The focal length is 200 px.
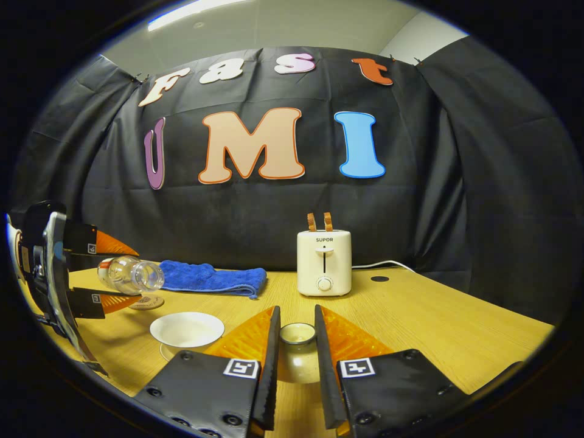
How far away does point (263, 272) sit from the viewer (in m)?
0.59

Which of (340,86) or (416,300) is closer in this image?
(416,300)

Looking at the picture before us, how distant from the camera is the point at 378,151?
631 mm

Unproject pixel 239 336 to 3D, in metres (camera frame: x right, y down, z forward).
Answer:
(-0.031, 0.076, 0.090)

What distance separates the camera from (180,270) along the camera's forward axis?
0.53 meters

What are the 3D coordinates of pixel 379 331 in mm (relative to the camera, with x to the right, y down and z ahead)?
(140, 205, 243)

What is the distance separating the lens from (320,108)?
25.58 inches

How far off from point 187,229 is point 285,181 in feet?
1.40

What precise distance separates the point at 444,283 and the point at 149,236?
1.19m

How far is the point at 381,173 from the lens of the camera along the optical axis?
63.0cm

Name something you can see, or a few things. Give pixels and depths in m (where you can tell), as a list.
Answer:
- teacup [187, 328]
- counter [427, 317]: 0.249 m
- small lid [298, 334]: 0.107 m

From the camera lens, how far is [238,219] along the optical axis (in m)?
0.68

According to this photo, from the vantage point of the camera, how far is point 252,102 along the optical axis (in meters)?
0.66

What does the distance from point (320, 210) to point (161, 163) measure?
0.62m

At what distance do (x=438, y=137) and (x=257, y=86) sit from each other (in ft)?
2.65

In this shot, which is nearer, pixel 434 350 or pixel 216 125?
pixel 434 350

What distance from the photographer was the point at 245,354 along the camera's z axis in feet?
0.23

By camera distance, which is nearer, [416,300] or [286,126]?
[416,300]
